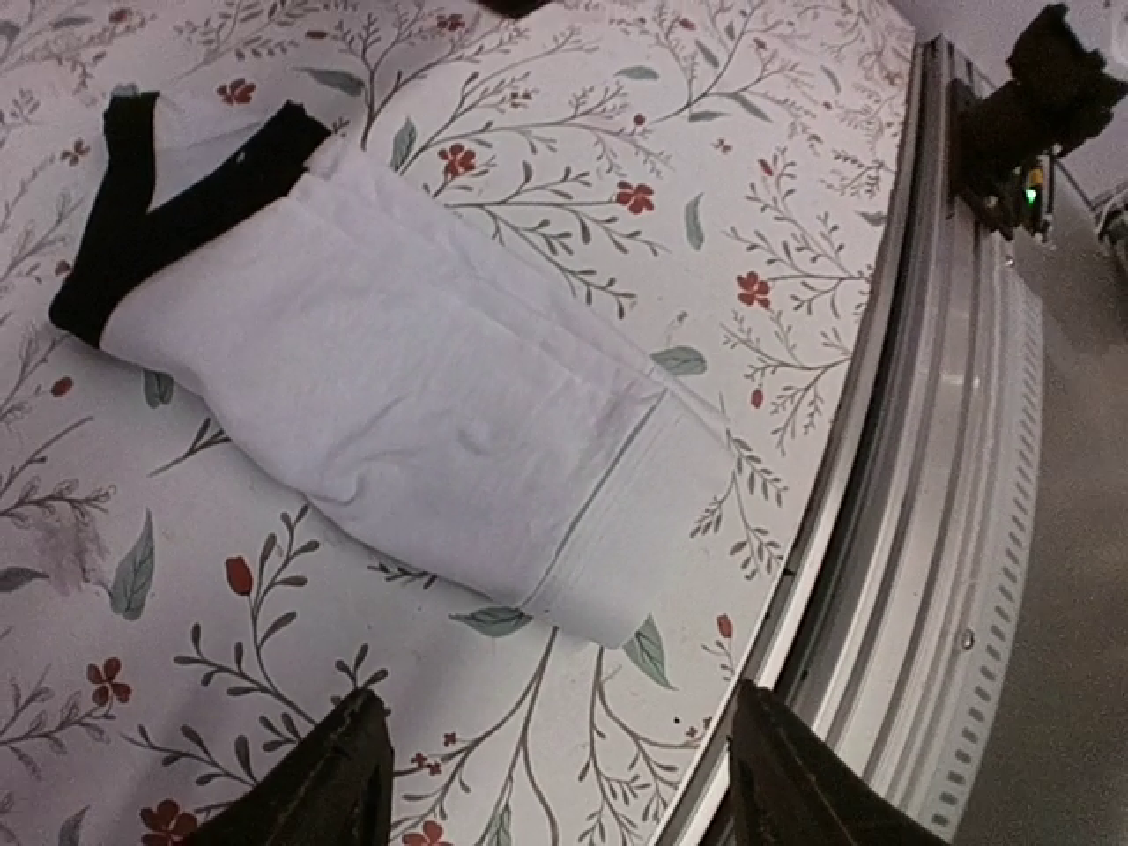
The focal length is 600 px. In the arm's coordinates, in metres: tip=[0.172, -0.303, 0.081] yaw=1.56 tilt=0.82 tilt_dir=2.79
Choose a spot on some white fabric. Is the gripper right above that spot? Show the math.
White fabric: at (400, 371)
Where the gripper would land: (471, 670)
Error right in the image: about -0.027 m
Error up in the image: about 0.080 m
Image right, in the arm's axes = (cos(yaw), sin(yaw)) = (cos(1.56), sin(1.56)) = (0.011, 1.000)
Image up, in the arm's axes = (-sin(yaw), cos(yaw)) = (-1.000, 0.011)
Move = error right * image right + error up * image up = -0.027 * (0.011, 1.000) + 0.080 * (-1.000, 0.011) = (-0.080, -0.026) m
Goal = tip + move = (0.172, -0.303) + (-0.080, -0.026) = (0.092, -0.329) m
Distance to move = sqrt((-0.080)^2 + (-0.026)^2) = 0.084 m
Lined up (within 0.02 m)? 0.084 >= 0.02, so no
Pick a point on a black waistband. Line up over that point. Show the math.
Black waistband: at (131, 242)
Where the gripper would land: (471, 670)
Error right in the image: about -0.116 m
Error up in the image: about 0.113 m
Image right, in the arm's axes = (cos(yaw), sin(yaw)) = (cos(1.56), sin(1.56)) = (0.011, 1.000)
Image up, in the arm's axes = (-sin(yaw), cos(yaw)) = (-1.000, 0.011)
Move = error right * image right + error up * image up = -0.116 * (0.011, 1.000) + 0.113 * (-1.000, 0.011) = (-0.114, -0.115) m
Goal = tip + move = (0.172, -0.303) + (-0.114, -0.115) = (0.058, -0.418) m
Distance to move = sqrt((-0.114)^2 + (-0.115)^2) = 0.162 m
Already lined up (within 0.02 m)? 0.162 >= 0.02, so no
